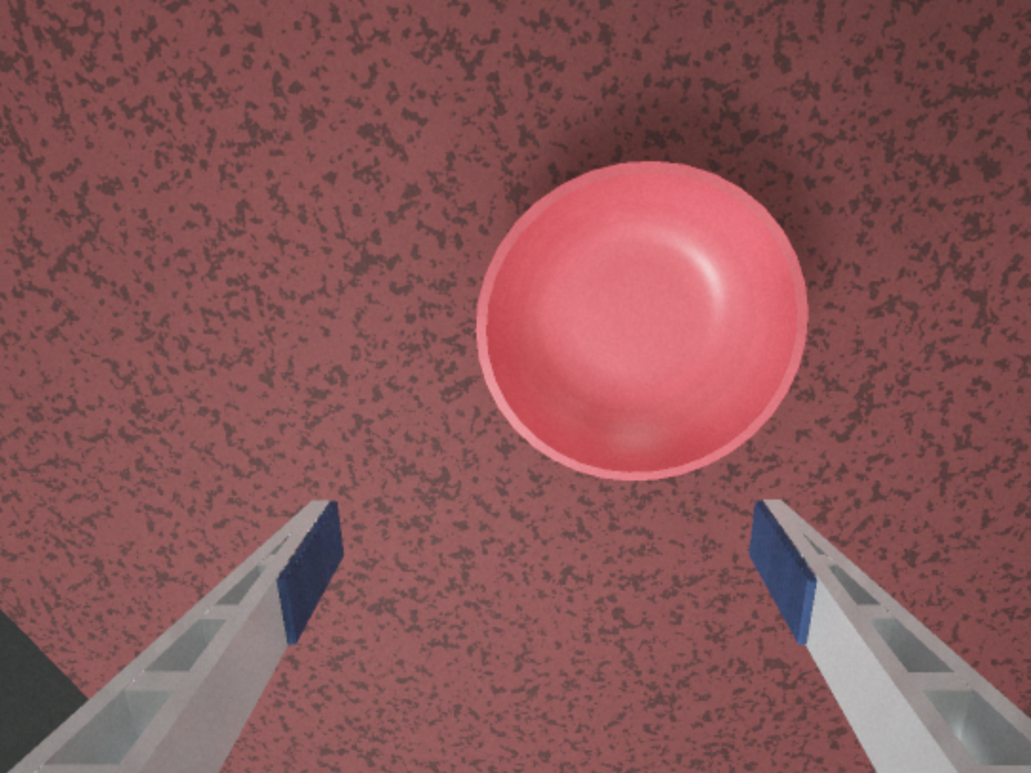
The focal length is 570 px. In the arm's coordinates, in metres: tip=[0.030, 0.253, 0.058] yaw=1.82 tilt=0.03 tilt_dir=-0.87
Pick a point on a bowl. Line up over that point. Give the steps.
Bowl: pixel (642, 321)
Going straight down, the gripper lands at: (551, 414)
Offset right in the picture ~ 0.030 m
Offset up in the picture ~ 0.029 m
Picture right, in the arm's axes = (cos(yaw), sin(yaw)) = (cos(1.82), sin(1.82)) = (-0.247, 0.969)
Picture up, in the arm's axes = (-sin(yaw), cos(yaw)) = (-0.969, -0.247)
Move = offset right * picture right + offset up * picture up = 0.030 * (-0.247, 0.969) + 0.029 * (-0.969, -0.247) = (-0.036, 0.022) m
Goal = tip + move = (0.030, 0.253) + (-0.036, 0.022) = (-0.006, 0.275) m
Length of the move = sqrt((-0.036)**2 + 0.022**2) = 0.042 m
Lined up before the move (within 0.02 m)? 0.042 >= 0.02, so no
